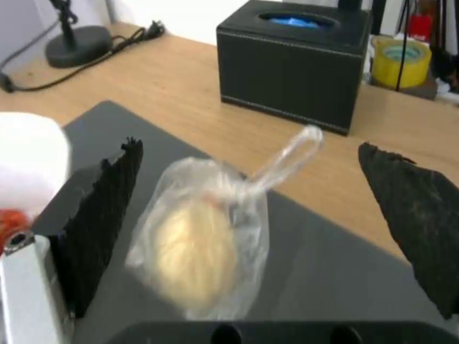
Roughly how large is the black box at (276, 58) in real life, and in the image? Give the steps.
True size ≈ 19.7 cm
Edge pixels: (217, 48), (361, 74)
Size in the image = √((361 - 217)² + (74 - 48)²) = 146 px
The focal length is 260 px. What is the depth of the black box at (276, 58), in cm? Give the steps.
Distance from the camera = focal length · true size / size in the image = 260 · 19.7 / 146 = 35.1 cm
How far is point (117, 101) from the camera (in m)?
0.475
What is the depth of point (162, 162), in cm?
35.0
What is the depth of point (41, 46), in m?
0.974
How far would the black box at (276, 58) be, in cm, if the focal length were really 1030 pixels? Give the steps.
Distance from the camera = focal length · true size / size in the image = 1030 · 19.7 / 146 = 139.0 cm
